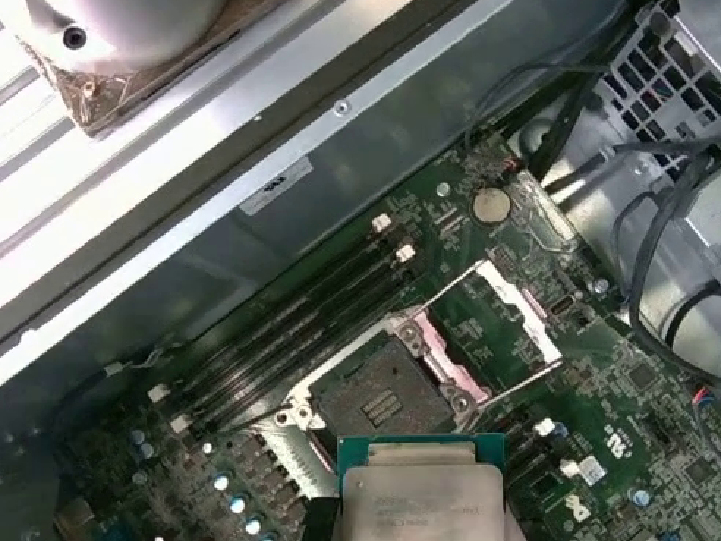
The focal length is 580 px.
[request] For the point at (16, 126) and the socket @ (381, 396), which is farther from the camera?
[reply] The point at (16, 126).
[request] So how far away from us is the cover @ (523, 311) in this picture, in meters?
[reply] 0.305 meters.
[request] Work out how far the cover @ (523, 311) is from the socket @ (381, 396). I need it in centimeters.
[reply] 8.8 centimeters.
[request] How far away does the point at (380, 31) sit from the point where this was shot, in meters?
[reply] 0.177 meters.
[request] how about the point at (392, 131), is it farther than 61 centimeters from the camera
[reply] No.
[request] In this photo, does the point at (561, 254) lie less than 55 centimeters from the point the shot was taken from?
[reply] Yes.
